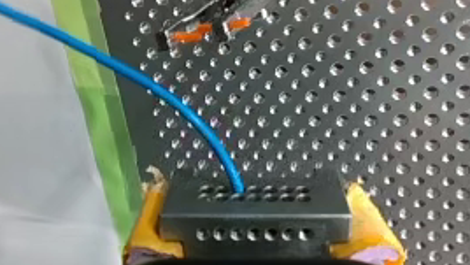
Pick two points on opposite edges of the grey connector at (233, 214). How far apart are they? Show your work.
True size ≈ 4.0 cm
Opposite edges: (160, 214), (349, 214)
Size in the image = 349 - 160 = 189 px
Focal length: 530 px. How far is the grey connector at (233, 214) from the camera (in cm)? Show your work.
Depth = focal length · true size / size in the image = 530 · 4.0 / 189 = 11.2 cm
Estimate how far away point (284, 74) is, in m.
0.38
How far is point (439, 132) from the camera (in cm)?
36.3
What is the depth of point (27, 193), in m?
0.54
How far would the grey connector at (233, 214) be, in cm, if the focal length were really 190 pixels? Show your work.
Depth = focal length · true size / size in the image = 190 · 4.0 / 189 = 4.0 cm
